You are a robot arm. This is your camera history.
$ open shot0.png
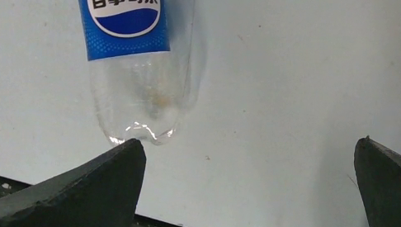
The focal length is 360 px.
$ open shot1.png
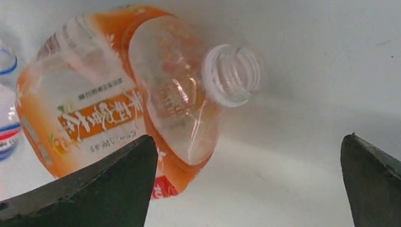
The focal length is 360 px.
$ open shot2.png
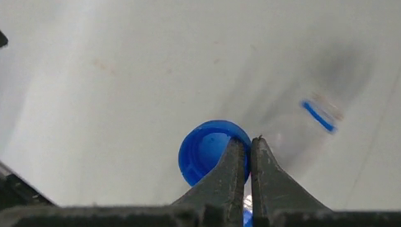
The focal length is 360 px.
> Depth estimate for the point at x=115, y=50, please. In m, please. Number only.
0.383
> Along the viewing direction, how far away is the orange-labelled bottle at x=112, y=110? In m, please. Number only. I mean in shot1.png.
0.221
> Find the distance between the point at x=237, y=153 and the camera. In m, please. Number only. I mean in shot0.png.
0.293
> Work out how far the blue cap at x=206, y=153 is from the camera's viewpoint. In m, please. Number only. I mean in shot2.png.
0.145
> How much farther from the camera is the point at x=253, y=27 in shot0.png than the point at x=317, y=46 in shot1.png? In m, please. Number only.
0.090
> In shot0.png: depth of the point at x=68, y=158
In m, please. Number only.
0.355
